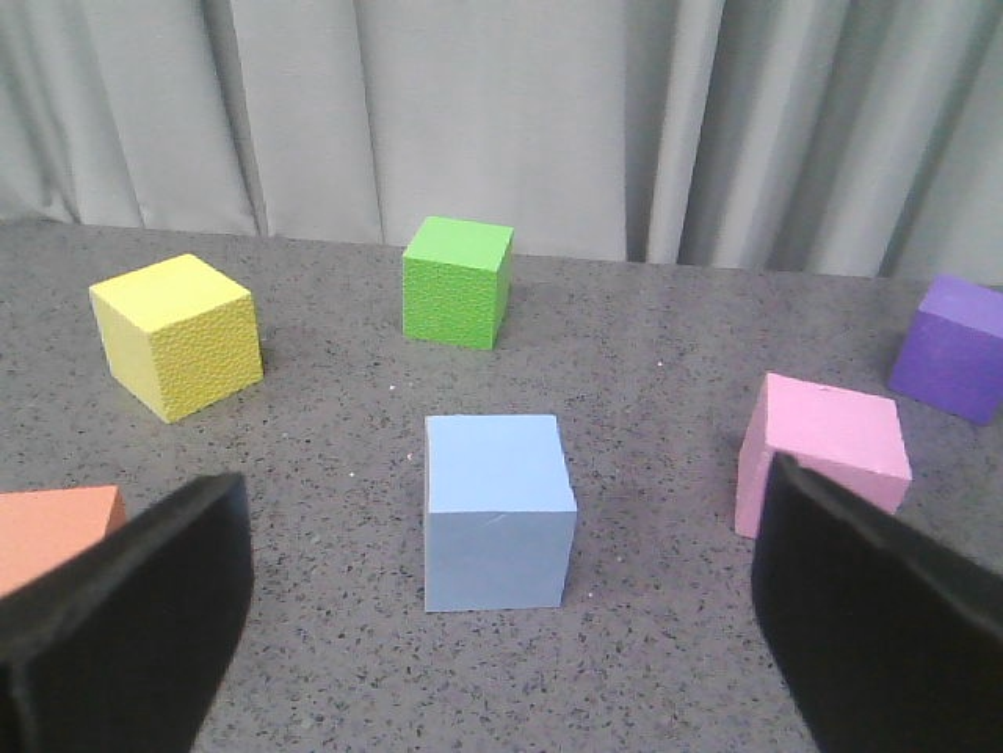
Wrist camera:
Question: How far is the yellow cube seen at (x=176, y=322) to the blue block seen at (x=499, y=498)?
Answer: 201 millimeters

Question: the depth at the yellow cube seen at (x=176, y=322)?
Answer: 396 millimeters

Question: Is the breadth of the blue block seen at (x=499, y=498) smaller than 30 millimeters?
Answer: no

